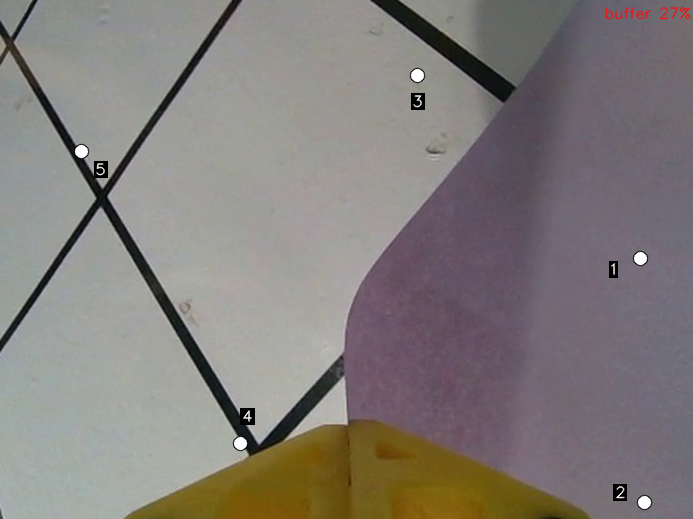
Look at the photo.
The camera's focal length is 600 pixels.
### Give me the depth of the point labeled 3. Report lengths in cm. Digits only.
13.7

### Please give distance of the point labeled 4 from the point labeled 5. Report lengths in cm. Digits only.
11.6

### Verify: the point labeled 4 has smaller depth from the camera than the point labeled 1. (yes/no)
No

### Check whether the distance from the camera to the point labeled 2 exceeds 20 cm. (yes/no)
No

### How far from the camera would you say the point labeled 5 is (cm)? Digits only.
20.1

